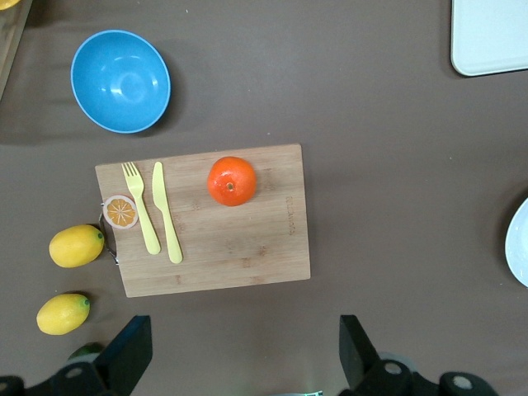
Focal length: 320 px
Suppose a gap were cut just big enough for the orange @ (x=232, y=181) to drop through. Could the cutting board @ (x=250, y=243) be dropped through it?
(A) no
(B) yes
(A)

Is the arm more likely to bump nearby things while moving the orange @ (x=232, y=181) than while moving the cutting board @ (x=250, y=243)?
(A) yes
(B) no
(B)

